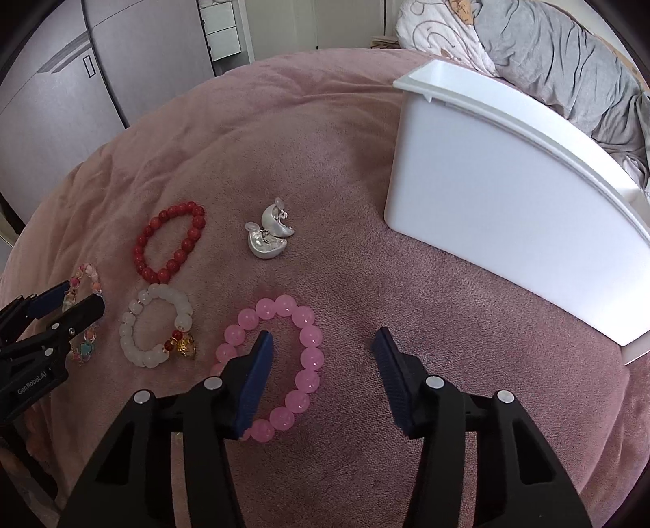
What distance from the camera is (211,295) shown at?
14.1 centimetres

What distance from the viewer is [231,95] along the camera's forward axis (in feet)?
0.810

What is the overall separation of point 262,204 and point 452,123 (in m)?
0.136

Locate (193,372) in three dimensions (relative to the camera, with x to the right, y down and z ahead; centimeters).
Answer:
(-7.4, 5.8, 11.8)

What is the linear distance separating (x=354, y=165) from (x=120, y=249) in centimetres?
20.9

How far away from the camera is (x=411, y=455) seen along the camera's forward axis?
9.1 centimetres

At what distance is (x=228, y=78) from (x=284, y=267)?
34.3cm

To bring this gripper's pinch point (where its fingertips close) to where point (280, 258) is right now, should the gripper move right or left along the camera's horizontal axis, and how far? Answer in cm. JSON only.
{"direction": "left", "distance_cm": 2.8}

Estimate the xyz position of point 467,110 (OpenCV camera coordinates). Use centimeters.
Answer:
(5.5, -6.2, 7.1)

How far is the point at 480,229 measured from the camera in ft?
0.392

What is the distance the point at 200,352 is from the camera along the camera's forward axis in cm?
12.5

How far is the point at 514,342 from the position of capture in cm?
11.4

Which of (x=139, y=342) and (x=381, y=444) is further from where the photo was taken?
(x=139, y=342)

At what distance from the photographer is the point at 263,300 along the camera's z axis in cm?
13.7

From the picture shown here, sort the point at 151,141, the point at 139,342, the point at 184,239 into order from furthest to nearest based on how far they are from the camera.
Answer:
the point at 151,141
the point at 184,239
the point at 139,342

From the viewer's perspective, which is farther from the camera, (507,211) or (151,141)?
(151,141)

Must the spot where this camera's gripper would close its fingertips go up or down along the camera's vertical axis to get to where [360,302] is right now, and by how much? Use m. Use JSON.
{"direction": "up", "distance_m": 0.019}

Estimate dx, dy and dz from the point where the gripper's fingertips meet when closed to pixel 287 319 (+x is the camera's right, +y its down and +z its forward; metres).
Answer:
(-0.022, -0.010, 0.003)

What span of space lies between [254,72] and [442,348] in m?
0.411

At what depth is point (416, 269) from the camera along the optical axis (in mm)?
145

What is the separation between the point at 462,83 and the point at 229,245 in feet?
0.830

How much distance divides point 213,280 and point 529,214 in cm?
18.5

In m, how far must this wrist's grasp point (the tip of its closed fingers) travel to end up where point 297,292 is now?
0.031

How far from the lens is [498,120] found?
2.55 inches

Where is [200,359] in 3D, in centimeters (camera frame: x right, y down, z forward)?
(-7.1, 5.1, 12.2)

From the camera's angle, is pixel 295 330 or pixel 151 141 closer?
pixel 295 330

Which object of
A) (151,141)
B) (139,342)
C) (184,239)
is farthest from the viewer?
(151,141)
